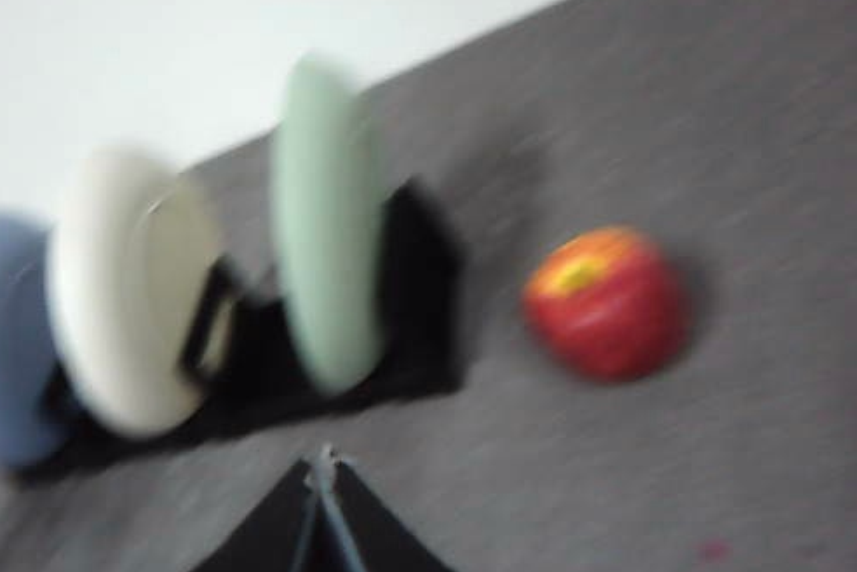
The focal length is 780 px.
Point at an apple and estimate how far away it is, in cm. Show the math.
Location: (607, 304)
Opposite edges: (557, 247), (662, 365)
Size in the image = √((662 − 557)² + (365 − 247)²) = 158 px
Actual size ≈ 7.7 cm
Depth = focal length × actual size ÷ size in the image = 780 × 7.7 ÷ 158 = 38.0 cm
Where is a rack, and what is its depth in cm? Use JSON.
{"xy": [265, 351], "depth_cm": 57.7}
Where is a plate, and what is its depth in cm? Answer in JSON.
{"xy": [128, 311], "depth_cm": 46.9}
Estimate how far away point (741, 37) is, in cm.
53.3
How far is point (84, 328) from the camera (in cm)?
44.6
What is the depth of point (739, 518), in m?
0.341
